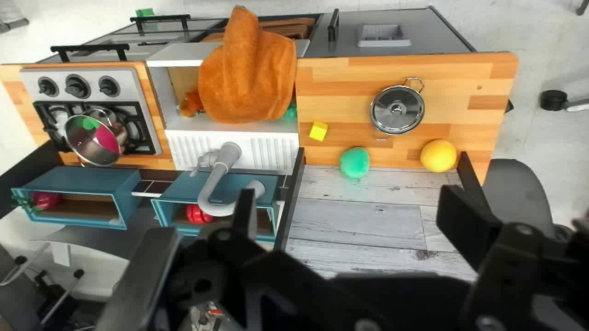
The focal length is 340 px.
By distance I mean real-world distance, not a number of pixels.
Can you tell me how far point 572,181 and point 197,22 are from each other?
1.497 metres

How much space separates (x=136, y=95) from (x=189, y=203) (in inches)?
10.70

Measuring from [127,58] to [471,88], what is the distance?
0.713 metres

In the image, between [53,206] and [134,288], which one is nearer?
[134,288]

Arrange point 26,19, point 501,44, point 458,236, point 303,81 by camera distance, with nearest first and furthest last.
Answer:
point 458,236 → point 303,81 → point 501,44 → point 26,19

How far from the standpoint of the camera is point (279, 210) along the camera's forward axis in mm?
691

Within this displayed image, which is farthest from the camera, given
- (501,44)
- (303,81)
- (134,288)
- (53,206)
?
(501,44)

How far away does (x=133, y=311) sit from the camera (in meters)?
0.077

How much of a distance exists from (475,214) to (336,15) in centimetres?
86.3

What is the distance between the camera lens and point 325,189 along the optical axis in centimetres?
69.2

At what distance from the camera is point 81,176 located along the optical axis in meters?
0.796

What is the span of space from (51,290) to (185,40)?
6.169ft

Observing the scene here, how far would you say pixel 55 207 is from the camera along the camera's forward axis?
2.592ft

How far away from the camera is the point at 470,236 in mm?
131

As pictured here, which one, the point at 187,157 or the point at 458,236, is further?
the point at 187,157

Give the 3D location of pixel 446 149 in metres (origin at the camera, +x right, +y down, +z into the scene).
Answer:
(0.296, -0.035, 0.661)

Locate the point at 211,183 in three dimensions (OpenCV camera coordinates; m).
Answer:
(-0.162, 0.033, 0.658)

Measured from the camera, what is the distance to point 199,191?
692 mm

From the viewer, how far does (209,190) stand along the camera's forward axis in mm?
645

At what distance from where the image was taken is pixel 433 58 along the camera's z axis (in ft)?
1.962

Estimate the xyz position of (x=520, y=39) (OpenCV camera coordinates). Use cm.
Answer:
(72.0, -40.6, 107.8)

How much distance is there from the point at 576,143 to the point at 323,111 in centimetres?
108.8

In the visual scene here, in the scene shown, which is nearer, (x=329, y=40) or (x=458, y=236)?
(x=458, y=236)
